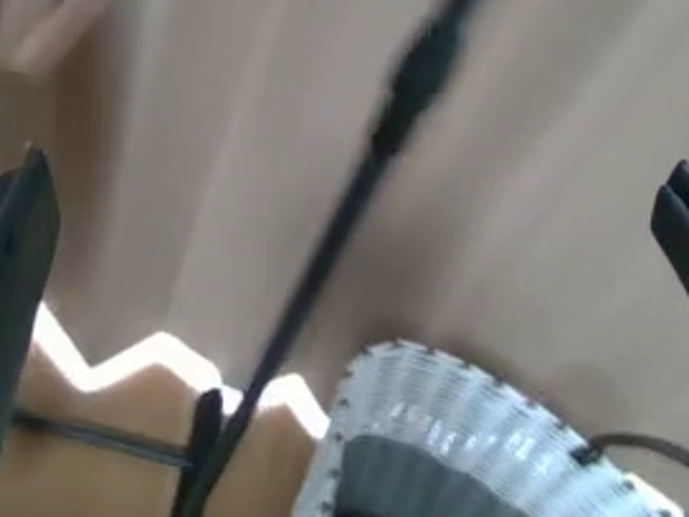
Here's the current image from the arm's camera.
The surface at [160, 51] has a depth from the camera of 75.5 cm.
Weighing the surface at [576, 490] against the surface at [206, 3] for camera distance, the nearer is the surface at [206, 3].
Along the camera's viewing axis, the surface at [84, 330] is 105.8 cm out.
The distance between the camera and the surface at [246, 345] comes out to 114.1 cm.
